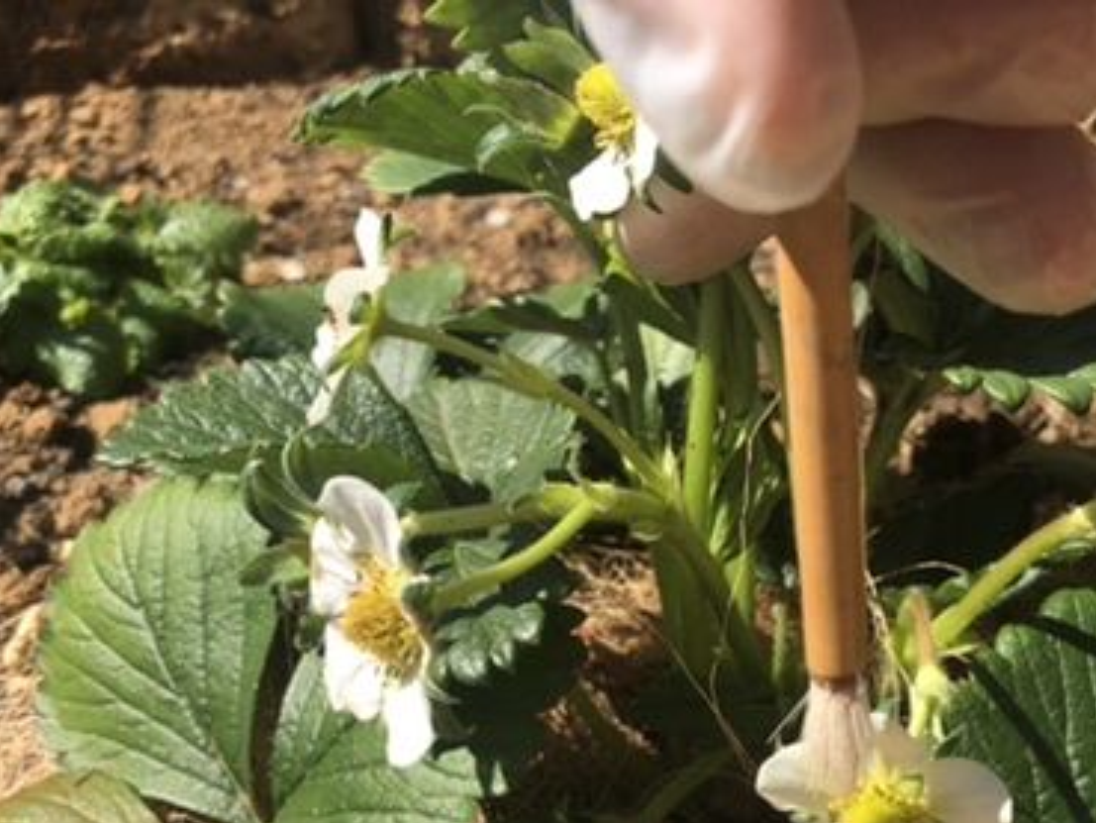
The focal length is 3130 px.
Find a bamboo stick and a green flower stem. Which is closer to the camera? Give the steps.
Bamboo stick: at (827, 482), depth ≈ 32.2 cm
Green flower stem: at (1094, 530), depth ≈ 36.7 cm
Depths: 32.2 < 36.7
Closer to the camera: bamboo stick
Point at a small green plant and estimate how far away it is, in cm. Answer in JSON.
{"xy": [75, 286], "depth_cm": 51.0}
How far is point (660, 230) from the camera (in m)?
0.343
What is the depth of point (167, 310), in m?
0.514
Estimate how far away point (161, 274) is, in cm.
52.4
